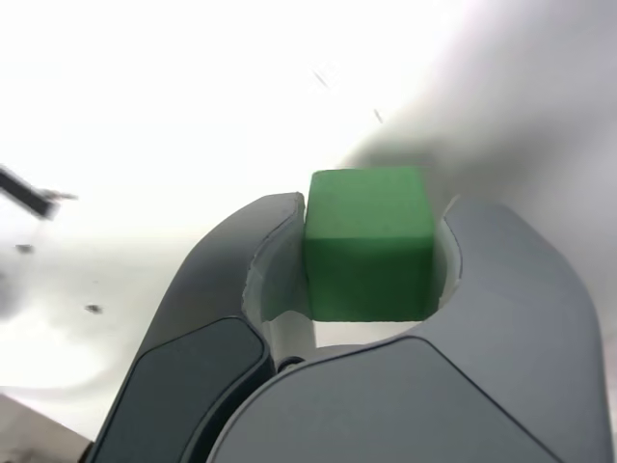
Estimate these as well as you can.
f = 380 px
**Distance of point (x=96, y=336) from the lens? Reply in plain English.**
The camera sees point (x=96, y=336) at a depth of 32.2 cm.

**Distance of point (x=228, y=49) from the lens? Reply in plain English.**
The camera sees point (x=228, y=49) at a depth of 17.8 cm.

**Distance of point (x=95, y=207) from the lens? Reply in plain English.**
The camera sees point (x=95, y=207) at a depth of 24.4 cm.

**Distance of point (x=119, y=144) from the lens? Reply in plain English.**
The camera sees point (x=119, y=144) at a depth of 21.6 cm.

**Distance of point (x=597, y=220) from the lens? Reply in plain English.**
The camera sees point (x=597, y=220) at a depth of 19.4 cm.

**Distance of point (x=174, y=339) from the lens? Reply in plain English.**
The camera sees point (x=174, y=339) at a depth of 7.2 cm.

